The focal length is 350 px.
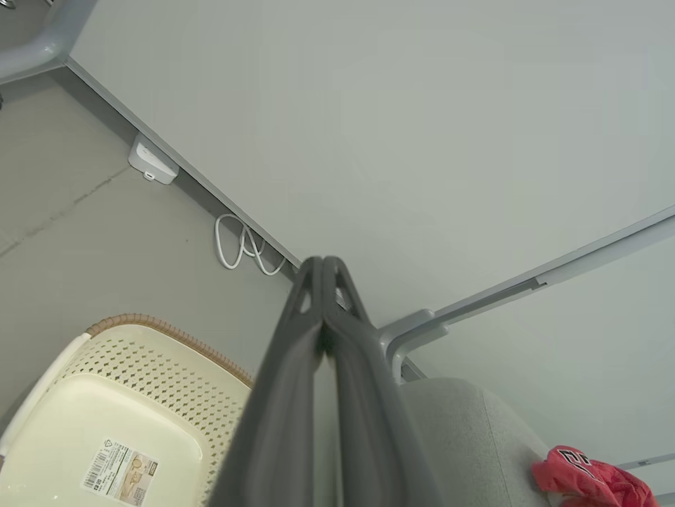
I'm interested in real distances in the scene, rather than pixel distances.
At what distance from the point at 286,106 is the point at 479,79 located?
0.328m

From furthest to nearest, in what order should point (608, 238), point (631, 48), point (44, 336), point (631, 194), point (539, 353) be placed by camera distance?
point (539, 353)
point (608, 238)
point (631, 194)
point (631, 48)
point (44, 336)

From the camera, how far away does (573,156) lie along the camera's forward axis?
2.016ft

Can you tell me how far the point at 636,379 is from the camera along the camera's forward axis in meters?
0.992

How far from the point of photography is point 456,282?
834 millimetres

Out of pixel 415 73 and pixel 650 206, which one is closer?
pixel 415 73

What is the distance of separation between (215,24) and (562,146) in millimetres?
630

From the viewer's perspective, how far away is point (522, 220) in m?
0.710

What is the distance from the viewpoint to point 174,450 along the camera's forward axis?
1.580 feet

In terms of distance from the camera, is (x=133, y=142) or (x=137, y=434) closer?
(x=137, y=434)

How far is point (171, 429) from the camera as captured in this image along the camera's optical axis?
1.606 feet

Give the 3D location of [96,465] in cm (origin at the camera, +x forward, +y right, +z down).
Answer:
(40.4, -29.1, 25.7)

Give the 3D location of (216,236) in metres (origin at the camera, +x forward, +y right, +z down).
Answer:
(0.764, -0.269, -0.039)

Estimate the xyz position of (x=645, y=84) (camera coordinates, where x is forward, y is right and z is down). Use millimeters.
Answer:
(526, 495, -272)

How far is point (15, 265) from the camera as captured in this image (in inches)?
17.41

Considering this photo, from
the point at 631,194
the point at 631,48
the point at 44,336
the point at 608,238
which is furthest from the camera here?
the point at 608,238

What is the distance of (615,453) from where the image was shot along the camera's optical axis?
1279mm

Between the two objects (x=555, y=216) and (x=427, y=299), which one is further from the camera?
(x=427, y=299)

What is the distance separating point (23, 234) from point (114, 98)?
30.4 cm

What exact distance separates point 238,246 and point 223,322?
202 millimetres

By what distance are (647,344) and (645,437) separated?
0.571 metres

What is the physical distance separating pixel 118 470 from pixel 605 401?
131.2 centimetres

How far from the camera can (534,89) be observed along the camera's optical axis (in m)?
0.549
